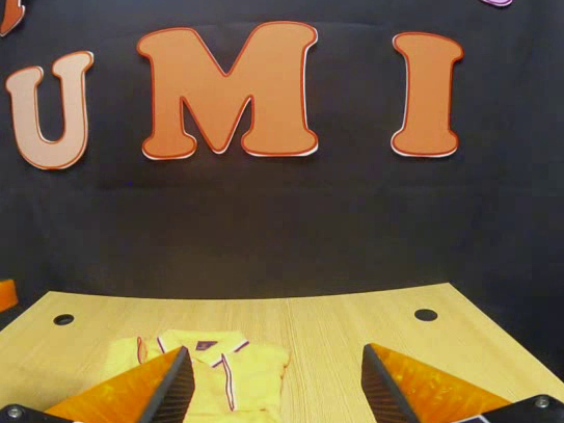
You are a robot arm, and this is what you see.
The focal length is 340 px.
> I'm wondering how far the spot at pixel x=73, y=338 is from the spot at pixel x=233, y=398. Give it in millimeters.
Just about 370 millimeters.
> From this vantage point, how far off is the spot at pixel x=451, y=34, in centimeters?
Its depth is about 53.4 centimeters.
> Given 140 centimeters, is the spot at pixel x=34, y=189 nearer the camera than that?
yes
